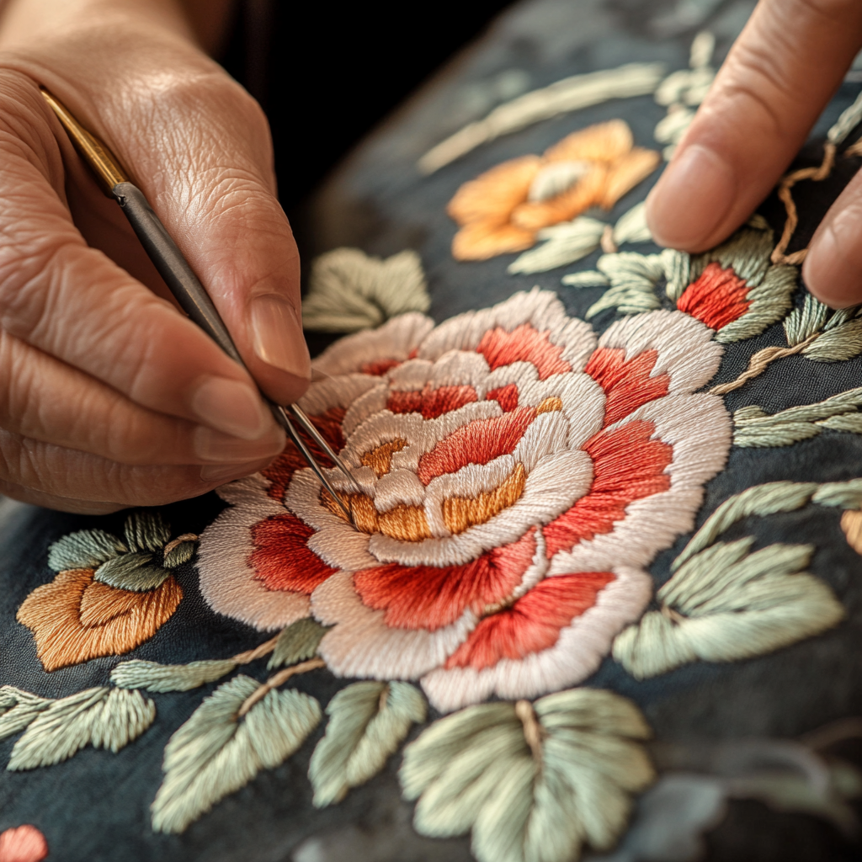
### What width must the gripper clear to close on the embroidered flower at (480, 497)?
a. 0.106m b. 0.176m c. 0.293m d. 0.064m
a. 0.106m

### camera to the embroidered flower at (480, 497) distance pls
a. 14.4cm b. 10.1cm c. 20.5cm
c. 20.5cm

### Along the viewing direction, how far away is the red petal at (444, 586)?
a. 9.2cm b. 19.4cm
b. 19.4cm

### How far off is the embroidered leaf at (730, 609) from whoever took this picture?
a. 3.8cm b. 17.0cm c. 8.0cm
b. 17.0cm

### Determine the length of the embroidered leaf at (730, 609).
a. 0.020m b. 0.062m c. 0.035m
c. 0.035m

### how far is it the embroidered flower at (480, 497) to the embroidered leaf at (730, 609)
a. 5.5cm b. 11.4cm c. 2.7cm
a. 5.5cm

